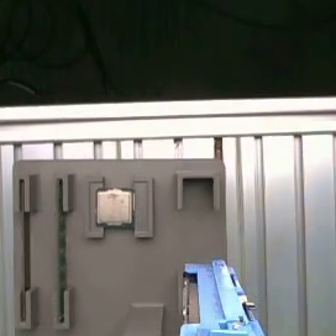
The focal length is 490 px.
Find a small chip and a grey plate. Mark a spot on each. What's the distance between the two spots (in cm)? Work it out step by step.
Small chip: at (115, 207), depth ≈ 46.6 cm
Grey plate: at (69, 311), depth ≈ 46.0 cm
Offset in the image plane ≈ 10.8 cm
Depth offset = 46.6 - 46.0 = 0.6 cm
Straight-line distance = √(offset in the image plane² + depth offset²) = √(10.8² + 0.6²) = 10.8 cm
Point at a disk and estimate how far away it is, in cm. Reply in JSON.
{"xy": [216, 305], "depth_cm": 17.3}
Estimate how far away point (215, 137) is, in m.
0.49
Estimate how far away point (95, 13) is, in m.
1.32
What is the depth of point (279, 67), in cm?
133.3
